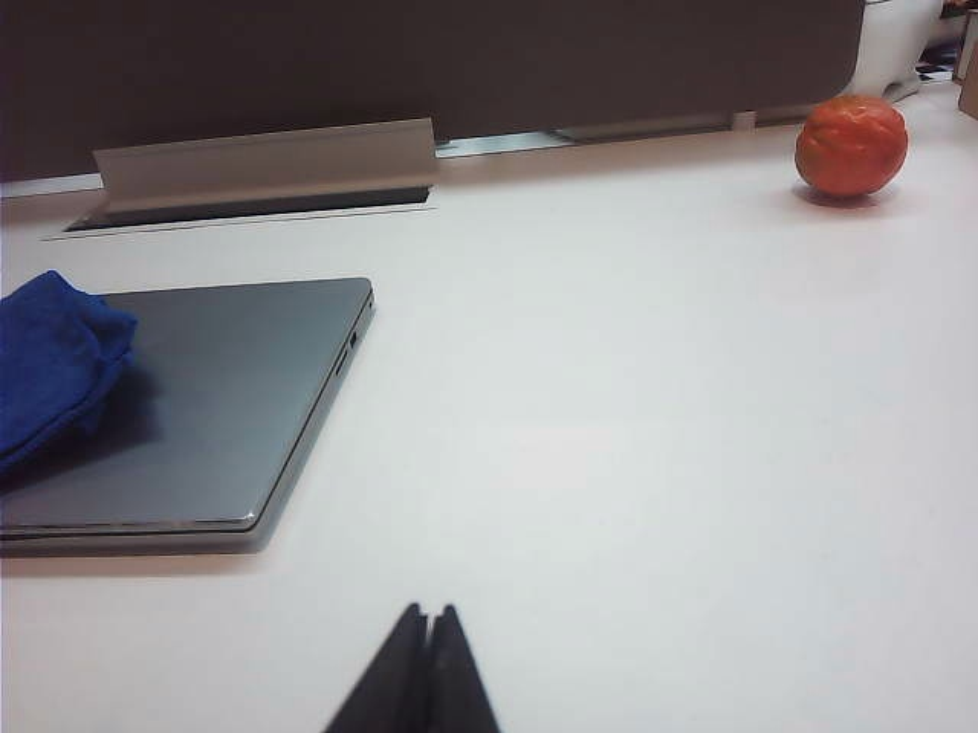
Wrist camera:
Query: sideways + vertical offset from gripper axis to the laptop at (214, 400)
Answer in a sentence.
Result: You'd move 0.145 meters to the left and 0.126 meters down.
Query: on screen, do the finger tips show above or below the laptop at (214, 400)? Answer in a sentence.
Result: The finger tips appear below the laptop at (214, 400) in the 2D image.
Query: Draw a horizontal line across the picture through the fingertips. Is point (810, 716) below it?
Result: Yes.
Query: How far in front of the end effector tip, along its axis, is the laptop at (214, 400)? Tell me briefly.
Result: Still 0.237 meters.
